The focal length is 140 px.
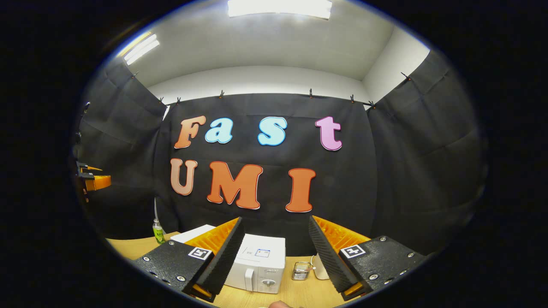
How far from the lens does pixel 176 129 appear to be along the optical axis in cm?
93.0

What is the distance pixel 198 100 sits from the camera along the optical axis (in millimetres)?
1036

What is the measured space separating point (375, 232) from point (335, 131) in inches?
32.69

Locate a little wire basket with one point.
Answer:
(301,270)

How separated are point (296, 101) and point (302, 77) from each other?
1445 millimetres

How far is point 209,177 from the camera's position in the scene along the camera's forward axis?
78.6 centimetres

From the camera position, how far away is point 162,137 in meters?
0.89

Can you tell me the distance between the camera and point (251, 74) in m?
1.93

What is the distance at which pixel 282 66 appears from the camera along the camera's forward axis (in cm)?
200.5

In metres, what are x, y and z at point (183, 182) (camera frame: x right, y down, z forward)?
(-0.643, 0.203, 0.792)

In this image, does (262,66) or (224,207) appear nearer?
(224,207)

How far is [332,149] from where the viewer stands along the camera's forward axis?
0.81 m

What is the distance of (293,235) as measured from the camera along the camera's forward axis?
673 mm

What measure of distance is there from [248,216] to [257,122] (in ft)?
2.24

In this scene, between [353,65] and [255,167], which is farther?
[353,65]

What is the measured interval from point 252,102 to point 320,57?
6.249 ft

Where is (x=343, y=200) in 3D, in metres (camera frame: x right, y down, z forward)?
(0.413, 0.296, 0.719)

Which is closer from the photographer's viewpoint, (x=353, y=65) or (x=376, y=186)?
(x=376, y=186)
